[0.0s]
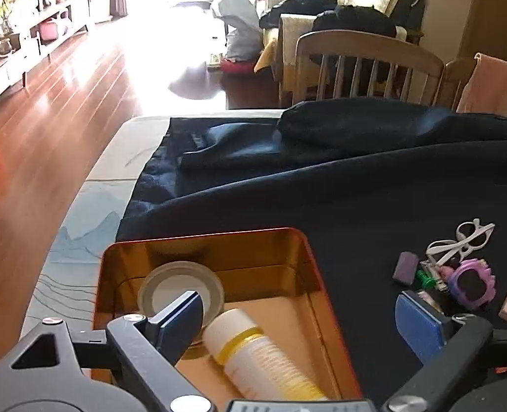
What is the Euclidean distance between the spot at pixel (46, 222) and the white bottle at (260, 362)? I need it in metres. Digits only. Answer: 1.535
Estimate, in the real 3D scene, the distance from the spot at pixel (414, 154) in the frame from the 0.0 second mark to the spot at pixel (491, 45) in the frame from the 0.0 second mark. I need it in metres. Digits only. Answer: 2.150
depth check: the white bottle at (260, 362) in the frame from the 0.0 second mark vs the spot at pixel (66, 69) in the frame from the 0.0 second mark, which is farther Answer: spot at pixel (66, 69) in the frame from the 0.0 second mark
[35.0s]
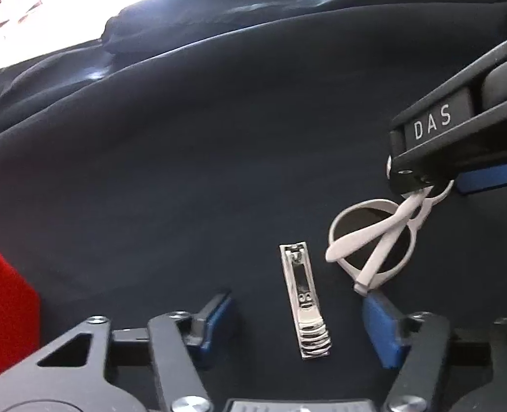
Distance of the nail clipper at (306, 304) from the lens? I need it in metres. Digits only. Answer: 0.161
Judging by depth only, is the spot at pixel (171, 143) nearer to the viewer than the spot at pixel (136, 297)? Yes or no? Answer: No
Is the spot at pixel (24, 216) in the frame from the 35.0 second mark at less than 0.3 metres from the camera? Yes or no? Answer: Yes
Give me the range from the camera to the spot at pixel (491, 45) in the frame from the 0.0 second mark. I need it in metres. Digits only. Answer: 1.868
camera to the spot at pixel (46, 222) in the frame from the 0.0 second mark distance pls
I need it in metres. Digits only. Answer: 1.472
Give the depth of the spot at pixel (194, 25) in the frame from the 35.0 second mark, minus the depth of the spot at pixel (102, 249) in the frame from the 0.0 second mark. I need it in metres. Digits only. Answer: -0.092
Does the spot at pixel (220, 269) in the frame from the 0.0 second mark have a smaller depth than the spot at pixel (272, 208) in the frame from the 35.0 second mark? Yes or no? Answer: No
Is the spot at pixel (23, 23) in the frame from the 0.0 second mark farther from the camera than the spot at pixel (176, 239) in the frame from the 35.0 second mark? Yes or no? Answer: Yes
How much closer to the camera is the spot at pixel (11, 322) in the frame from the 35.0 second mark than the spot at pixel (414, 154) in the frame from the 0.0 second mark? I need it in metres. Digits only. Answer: 0.304
